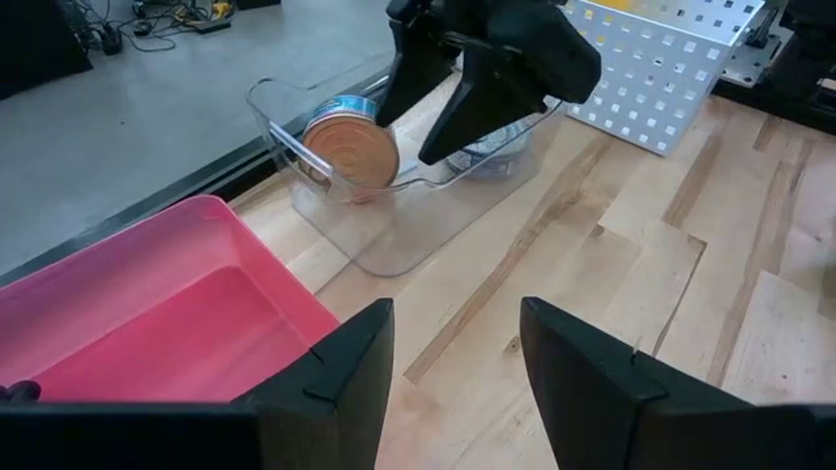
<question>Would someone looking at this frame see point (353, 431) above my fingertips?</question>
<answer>No.</answer>
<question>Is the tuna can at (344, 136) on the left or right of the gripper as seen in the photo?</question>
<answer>Left, I think.</answer>
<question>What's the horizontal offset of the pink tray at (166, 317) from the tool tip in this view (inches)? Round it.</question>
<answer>About 8in to the left, I think.</answer>
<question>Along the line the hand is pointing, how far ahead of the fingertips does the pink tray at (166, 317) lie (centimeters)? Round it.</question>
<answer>The pink tray at (166, 317) is 17cm ahead.</answer>
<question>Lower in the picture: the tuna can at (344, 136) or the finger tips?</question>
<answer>The finger tips are lower in the picture.</answer>
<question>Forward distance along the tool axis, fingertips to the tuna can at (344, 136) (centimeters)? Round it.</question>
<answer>23cm forward.</answer>
